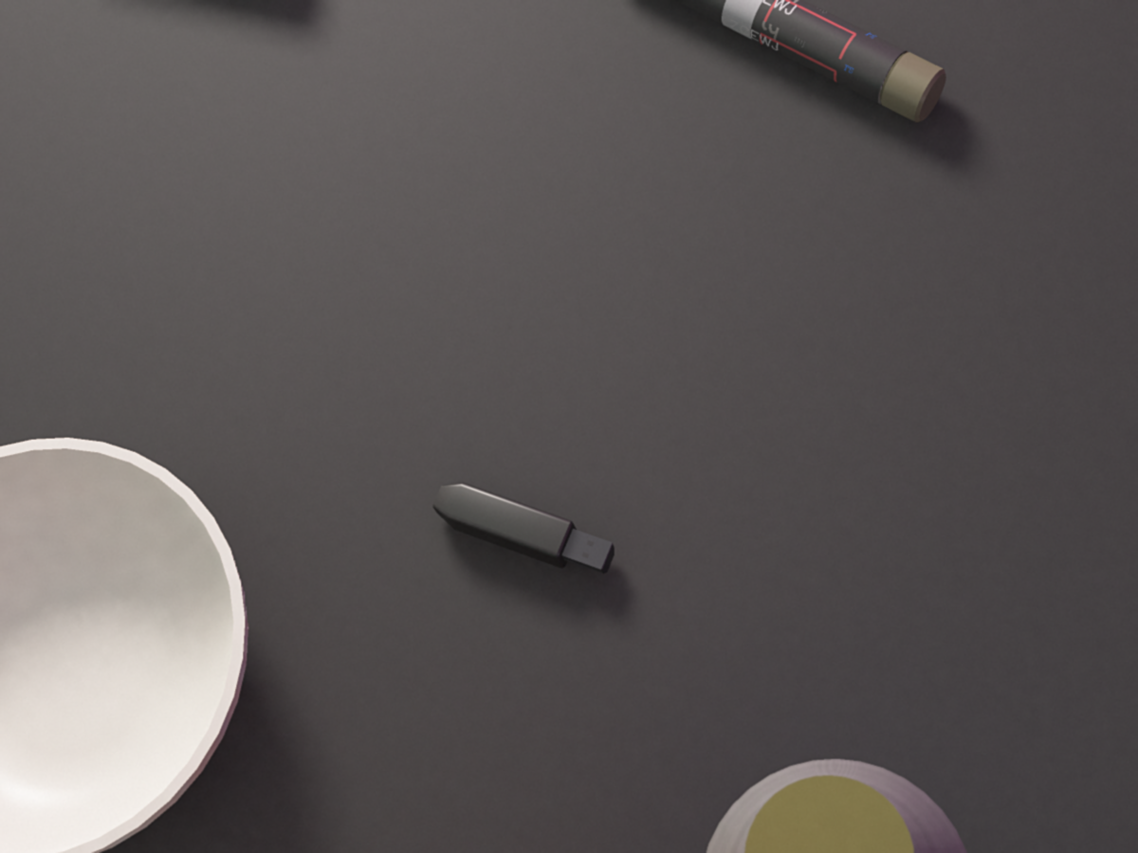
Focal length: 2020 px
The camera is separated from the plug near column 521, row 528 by fifty-five centimetres.
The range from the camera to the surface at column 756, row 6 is fifty-nine centimetres.
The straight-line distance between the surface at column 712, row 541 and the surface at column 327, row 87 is nineteen centimetres.
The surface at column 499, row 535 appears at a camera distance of fifty-five centimetres.
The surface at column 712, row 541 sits fifty-five centimetres from the camera.
